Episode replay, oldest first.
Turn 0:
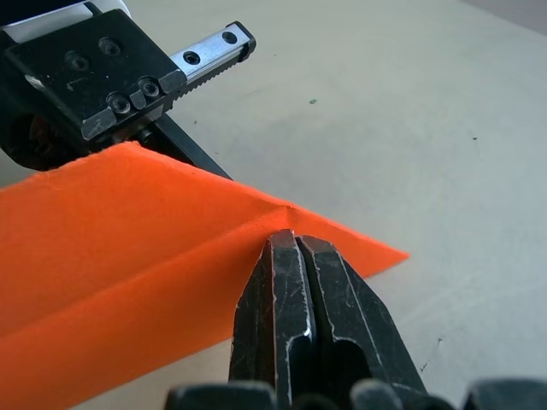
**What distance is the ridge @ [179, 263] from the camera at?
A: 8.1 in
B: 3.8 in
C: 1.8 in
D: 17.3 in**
B

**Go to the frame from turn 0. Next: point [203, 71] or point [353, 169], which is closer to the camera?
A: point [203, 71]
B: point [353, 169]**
A

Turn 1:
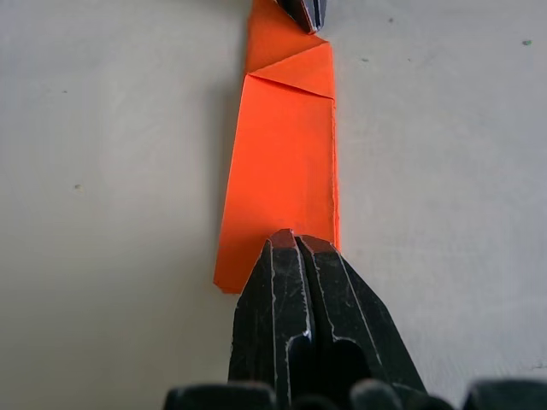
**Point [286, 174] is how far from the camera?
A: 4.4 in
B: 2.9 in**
A

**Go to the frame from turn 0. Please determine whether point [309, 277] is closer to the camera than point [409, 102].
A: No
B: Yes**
B

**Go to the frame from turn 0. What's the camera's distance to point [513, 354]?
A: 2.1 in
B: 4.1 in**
B

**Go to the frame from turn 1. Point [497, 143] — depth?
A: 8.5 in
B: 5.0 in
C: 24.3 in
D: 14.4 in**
B

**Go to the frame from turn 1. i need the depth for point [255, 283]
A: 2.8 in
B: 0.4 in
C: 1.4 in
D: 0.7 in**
A

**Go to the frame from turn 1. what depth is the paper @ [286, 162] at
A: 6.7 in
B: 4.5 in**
B

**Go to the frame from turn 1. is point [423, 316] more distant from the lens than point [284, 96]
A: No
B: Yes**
A

